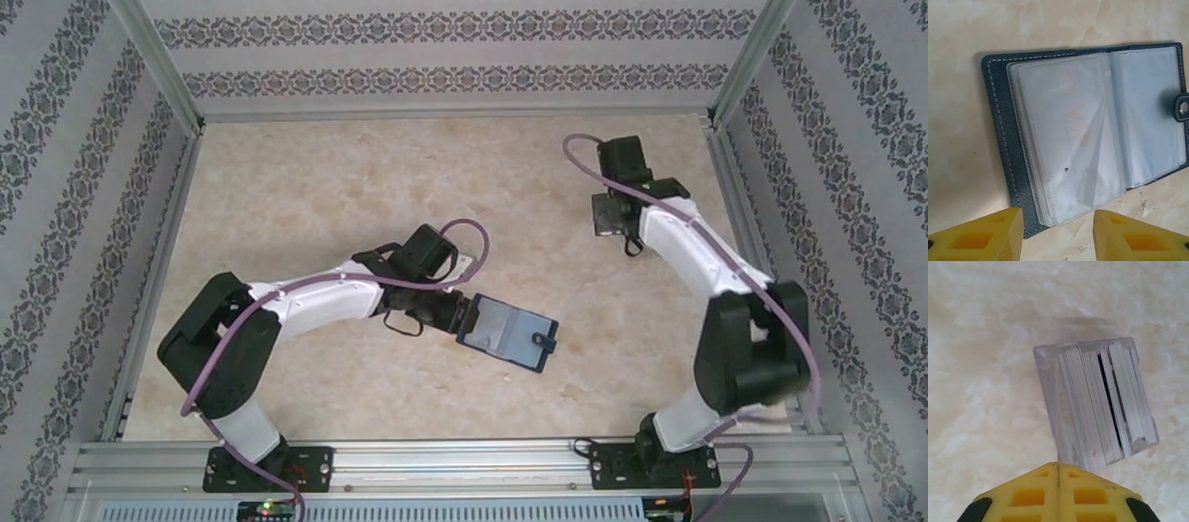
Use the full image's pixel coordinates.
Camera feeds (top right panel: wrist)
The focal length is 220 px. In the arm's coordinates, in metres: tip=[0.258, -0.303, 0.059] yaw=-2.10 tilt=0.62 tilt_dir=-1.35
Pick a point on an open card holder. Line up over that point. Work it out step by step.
Open card holder: pixel (1001, 141)
Where the gripper would land: (1026, 193)
Offset right in the image: about -0.013 m
Offset up in the image: about 0.031 m
Image right, in the arm's axes = (cos(yaw), sin(yaw)) = (cos(-2.10), sin(-2.10)) = (-0.505, -0.863)
Image up, in the arm's axes = (-sin(yaw), cos(yaw)) = (0.863, -0.505)
Move = offset right * image right + offset up * image up = -0.013 * (-0.505, -0.863) + 0.031 * (0.863, -0.505) = (0.033, -0.004) m
New position = tip + move = (0.258, -0.303) + (0.033, -0.004) = (0.291, -0.307) m
Distance to move = sqrt(0.033^2 + (-0.004)^2) = 0.033 m
Lined up already (within 0.02 m)? 0.033 >= 0.02, so no
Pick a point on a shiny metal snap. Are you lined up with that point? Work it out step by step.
Shiny metal snap: pixel (1184, 108)
Where the gripper would land: (1026, 193)
Offset right in the image: about 0.118 m
Offset up in the image: about 0.054 m
Image right, in the arm's axes = (cos(yaw), sin(yaw)) = (cos(-2.10), sin(-2.10)) = (-0.505, -0.863)
Image up, in the arm's axes = (-sin(yaw), cos(yaw)) = (0.863, -0.505)
Move = offset right * image right + offset up * image up = 0.118 * (-0.505, -0.863) + 0.054 * (0.863, -0.505) = (-0.013, -0.129) m
New position = tip + move = (0.258, -0.303) + (-0.013, -0.129) = (0.245, -0.432) m
Distance to move = sqrt((-0.013)^2 + (-0.129)^2) = 0.130 m
Lined up (within 0.02 m)? 0.130 >= 0.02, so no
